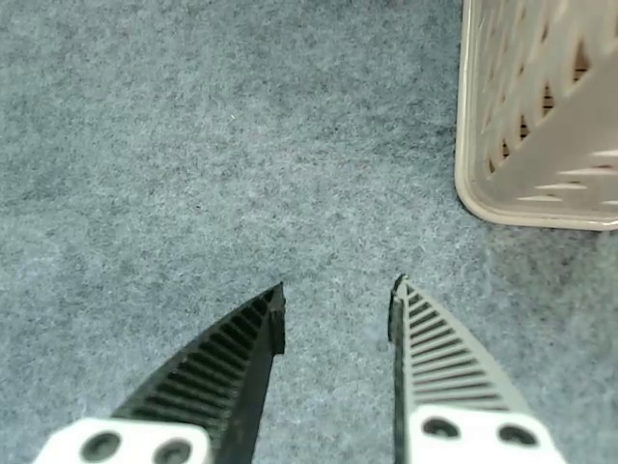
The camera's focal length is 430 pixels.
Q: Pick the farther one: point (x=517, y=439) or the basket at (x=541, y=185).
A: I'd go with the basket at (x=541, y=185).
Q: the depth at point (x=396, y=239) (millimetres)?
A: 179 mm or so.
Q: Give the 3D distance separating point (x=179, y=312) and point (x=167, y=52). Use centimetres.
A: Close to 12.0 cm.
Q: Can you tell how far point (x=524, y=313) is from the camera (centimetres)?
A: Depth: 16.9 cm.
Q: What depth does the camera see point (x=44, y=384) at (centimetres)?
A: Its depth is about 18.6 cm.
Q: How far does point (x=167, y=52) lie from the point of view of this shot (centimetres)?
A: It's 20.5 cm away.
